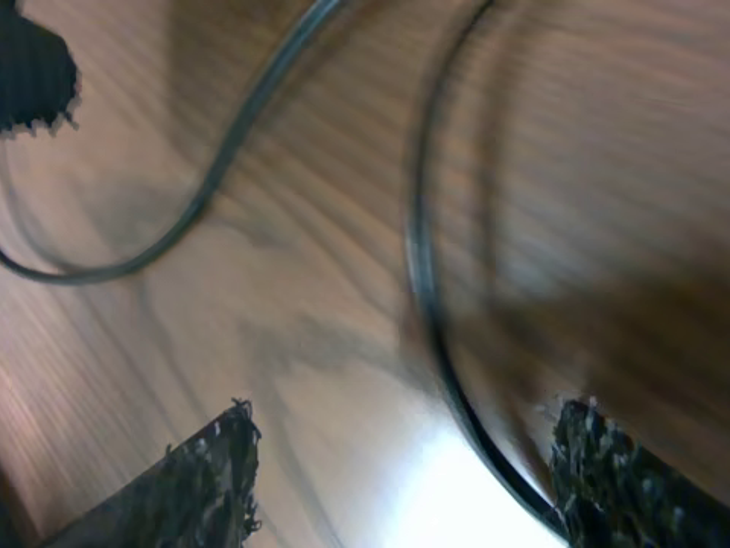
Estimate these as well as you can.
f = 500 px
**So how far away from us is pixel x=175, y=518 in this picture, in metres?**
0.077 metres.

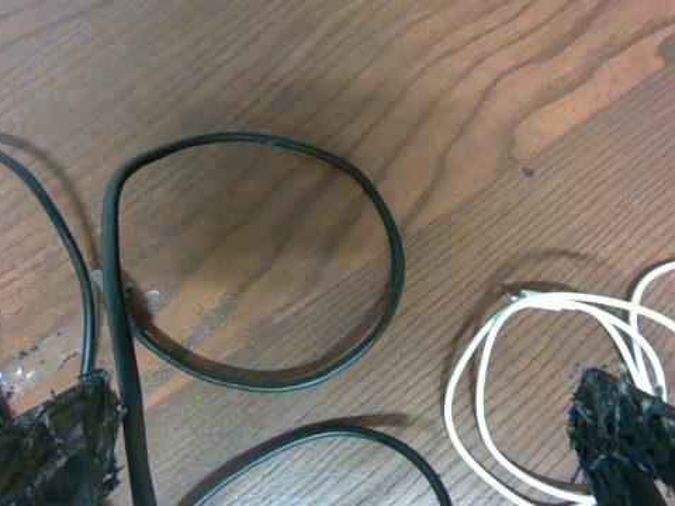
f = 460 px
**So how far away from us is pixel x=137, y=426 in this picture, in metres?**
0.198 metres.

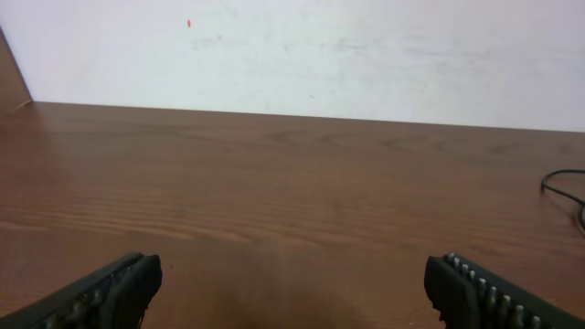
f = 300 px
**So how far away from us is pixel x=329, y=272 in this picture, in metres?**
0.291 metres.

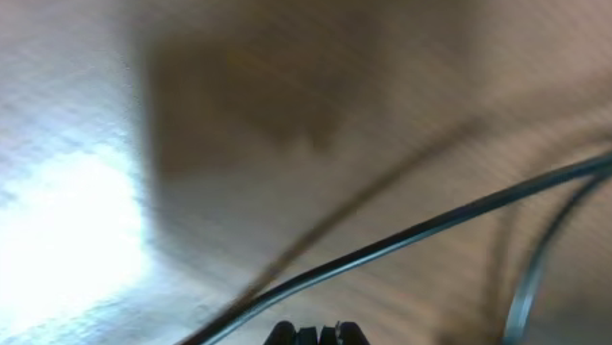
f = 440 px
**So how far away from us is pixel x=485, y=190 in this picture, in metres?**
0.153 metres.

